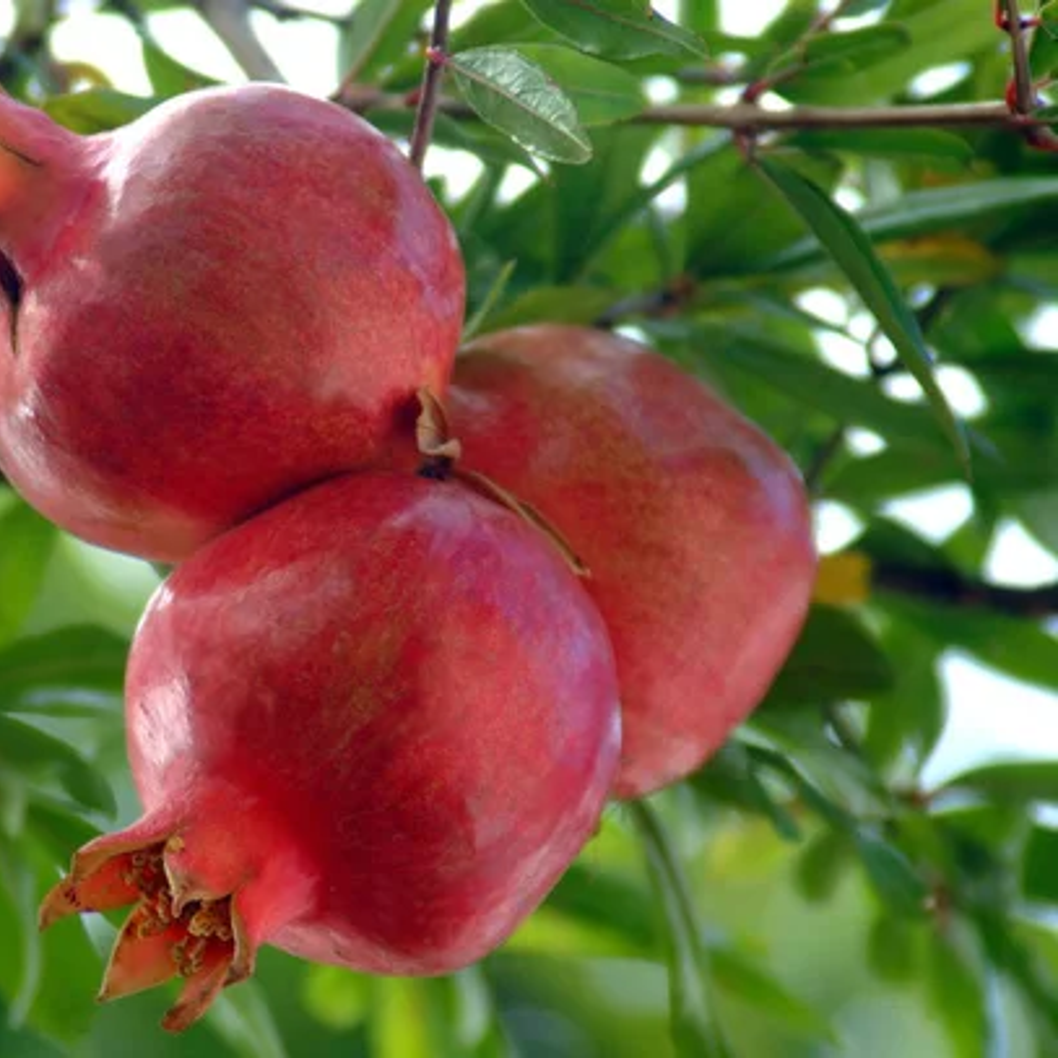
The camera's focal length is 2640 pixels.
> The green leaf at pixel (872, 289) is less than 70 centimeters from camera, true? True or false?
true
> Is the pomegranate at pixel (183, 302) less than 20 centimeters from the camera? True or false?
false
> Give me the range from the camera to the thin twig at pixel (752, 115). (in centimetres)
52.5 centimeters
> Estimate the true distance between the thin twig at pixel (752, 115) and the green leaf at pixel (872, 289). (in centimetres)
5.9 centimeters
> How far does the camera sit from the spot at (1, 768), in centimetres?
61.5 centimeters
> Please report the distance between the lens and the fruit cluster. (in centimetres)
43.0 centimeters
